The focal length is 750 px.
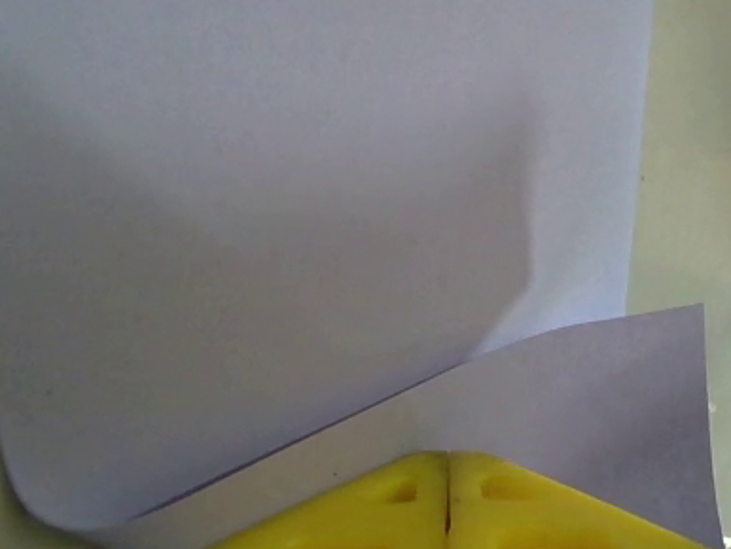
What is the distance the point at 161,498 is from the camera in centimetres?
7.2

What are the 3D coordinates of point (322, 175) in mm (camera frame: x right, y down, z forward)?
(-4, -10, 77)

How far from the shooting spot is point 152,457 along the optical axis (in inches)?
2.77

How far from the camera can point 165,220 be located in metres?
0.07

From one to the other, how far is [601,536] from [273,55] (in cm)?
5.5

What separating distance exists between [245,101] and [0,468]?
0.118 feet

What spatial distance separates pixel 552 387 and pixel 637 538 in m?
0.04

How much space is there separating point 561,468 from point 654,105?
64 millimetres

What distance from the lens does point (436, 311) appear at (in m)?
0.09

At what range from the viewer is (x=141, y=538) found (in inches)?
2.79

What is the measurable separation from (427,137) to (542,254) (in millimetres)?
32

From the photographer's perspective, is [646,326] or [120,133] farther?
[646,326]

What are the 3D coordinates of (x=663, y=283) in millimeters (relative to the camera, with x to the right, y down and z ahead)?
(58, 2, 142)

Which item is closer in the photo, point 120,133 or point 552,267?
point 120,133

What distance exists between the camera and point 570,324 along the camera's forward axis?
11.9 cm

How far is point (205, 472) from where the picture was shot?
0.245ft

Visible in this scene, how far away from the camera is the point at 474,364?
98 millimetres

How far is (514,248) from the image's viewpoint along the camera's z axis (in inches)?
4.08

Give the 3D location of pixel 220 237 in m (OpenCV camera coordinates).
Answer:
(-0.013, -0.004, 0.070)

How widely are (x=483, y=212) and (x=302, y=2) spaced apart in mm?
39

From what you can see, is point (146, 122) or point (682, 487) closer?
point (146, 122)
